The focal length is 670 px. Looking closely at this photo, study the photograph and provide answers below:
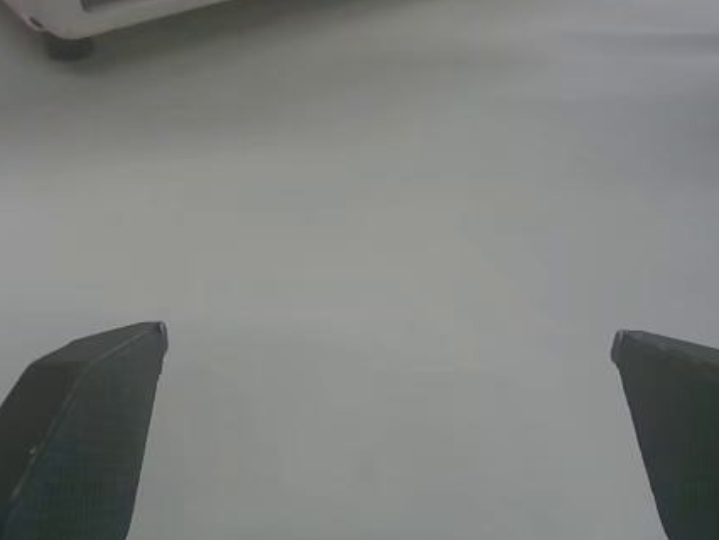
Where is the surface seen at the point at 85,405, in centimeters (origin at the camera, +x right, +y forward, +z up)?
(-3.0, 7.1, -1.5)

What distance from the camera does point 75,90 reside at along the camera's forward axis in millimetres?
220

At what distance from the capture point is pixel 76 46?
23.0 centimetres

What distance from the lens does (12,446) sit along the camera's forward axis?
0.062m

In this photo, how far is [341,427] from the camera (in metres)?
0.137

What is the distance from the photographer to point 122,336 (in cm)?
8.9

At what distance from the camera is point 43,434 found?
63 millimetres

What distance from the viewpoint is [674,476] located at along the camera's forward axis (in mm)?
82

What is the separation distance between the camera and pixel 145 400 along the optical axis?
88 mm

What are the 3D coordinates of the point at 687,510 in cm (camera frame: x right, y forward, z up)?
(3.9, 7.8, -2.9)

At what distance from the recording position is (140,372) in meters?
0.088
